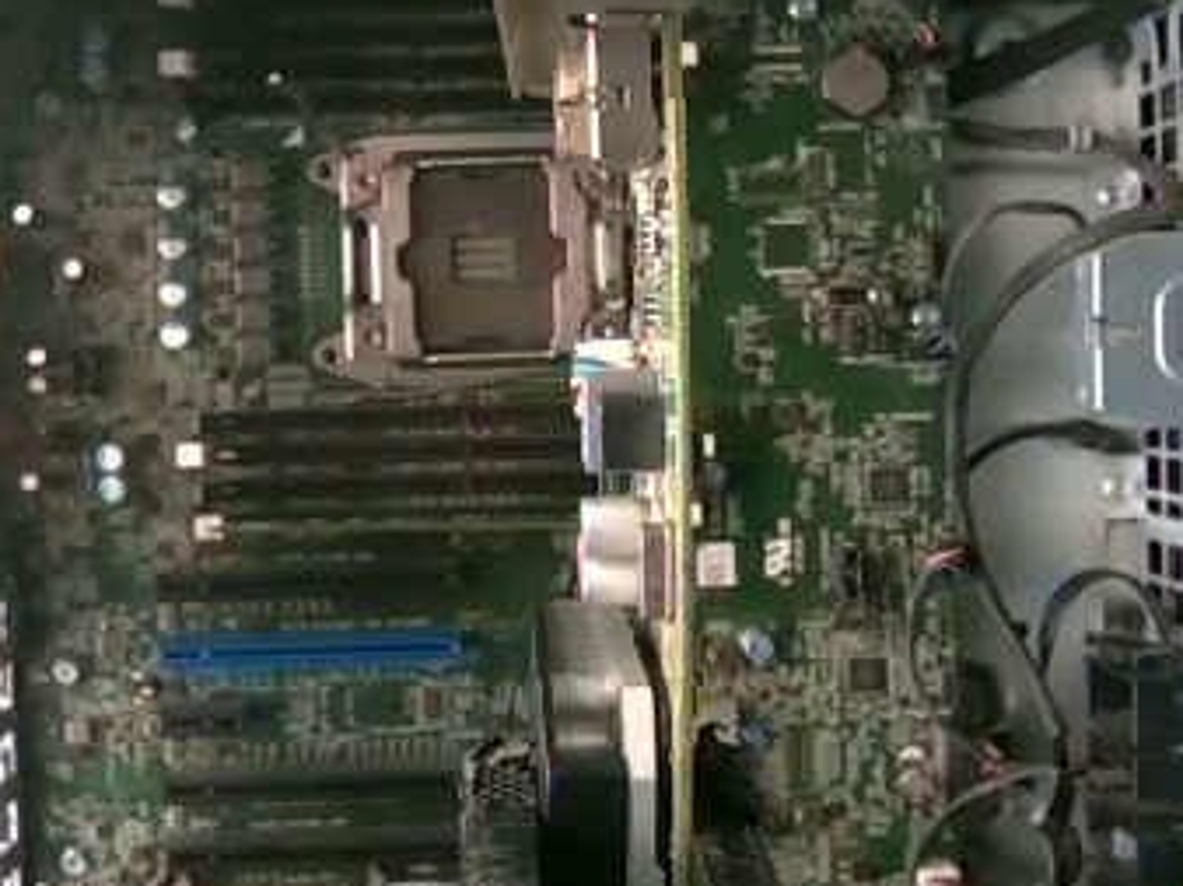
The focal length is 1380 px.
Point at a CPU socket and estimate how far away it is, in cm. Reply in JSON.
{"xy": [484, 239], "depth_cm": 41.5}
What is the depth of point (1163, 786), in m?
0.352
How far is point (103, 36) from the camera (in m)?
0.406
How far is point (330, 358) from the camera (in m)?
0.414
